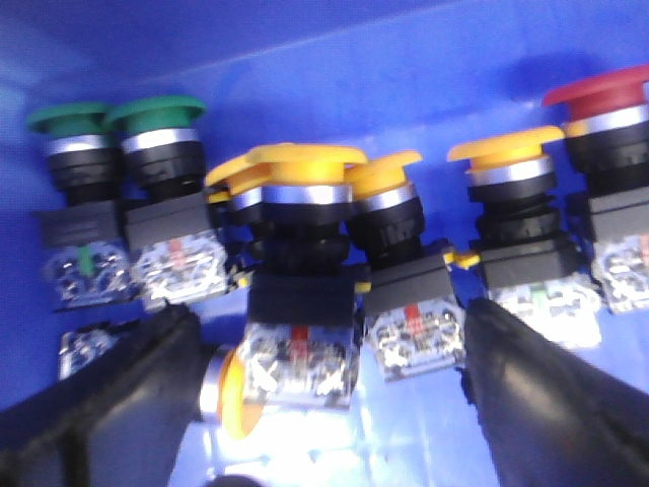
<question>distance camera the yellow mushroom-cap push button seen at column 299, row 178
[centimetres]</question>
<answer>approximately 14.7 cm</answer>
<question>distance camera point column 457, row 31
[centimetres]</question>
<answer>approximately 19.5 cm</answer>
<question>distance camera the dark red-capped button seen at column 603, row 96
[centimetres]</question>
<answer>approximately 16.0 cm</answer>
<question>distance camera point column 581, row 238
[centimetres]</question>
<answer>approximately 17.1 cm</answer>
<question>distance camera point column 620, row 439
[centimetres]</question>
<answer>approximately 6.1 cm</answer>
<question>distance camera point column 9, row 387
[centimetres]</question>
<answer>approximately 17.4 cm</answer>
